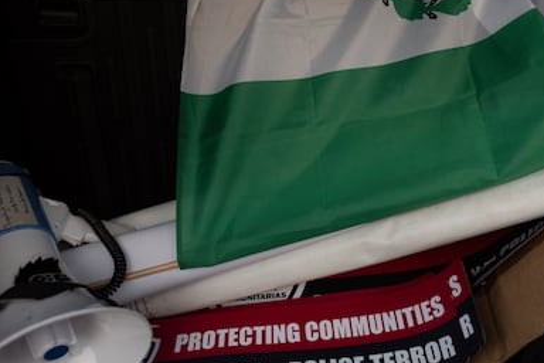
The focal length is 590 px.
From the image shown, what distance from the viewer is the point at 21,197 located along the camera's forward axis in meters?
1.09

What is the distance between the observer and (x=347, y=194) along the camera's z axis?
104 cm

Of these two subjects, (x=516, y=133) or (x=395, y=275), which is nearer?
(x=516, y=133)

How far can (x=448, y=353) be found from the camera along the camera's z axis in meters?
1.02

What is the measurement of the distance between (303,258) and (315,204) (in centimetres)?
10

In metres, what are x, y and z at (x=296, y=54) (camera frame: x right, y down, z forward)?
(0.05, -0.24, 1.14)

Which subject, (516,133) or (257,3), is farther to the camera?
(257,3)

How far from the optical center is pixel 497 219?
993mm

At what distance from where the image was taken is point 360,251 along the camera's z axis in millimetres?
1050

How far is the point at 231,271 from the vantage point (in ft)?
3.65

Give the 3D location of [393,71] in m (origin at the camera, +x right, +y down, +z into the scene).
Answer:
(0.23, -0.21, 1.10)

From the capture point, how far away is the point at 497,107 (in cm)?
102

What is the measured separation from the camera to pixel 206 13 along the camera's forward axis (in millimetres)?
1183

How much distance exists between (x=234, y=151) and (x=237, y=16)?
28 centimetres

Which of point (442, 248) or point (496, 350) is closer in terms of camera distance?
point (496, 350)

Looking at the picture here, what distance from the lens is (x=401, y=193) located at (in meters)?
1.02

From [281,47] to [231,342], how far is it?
0.57 metres

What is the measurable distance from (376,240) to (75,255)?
558 millimetres

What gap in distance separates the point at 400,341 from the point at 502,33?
23.9 inches

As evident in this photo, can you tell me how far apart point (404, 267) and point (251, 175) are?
38cm

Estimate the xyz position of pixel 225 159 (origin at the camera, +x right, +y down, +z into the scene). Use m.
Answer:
(-0.08, -0.04, 1.10)
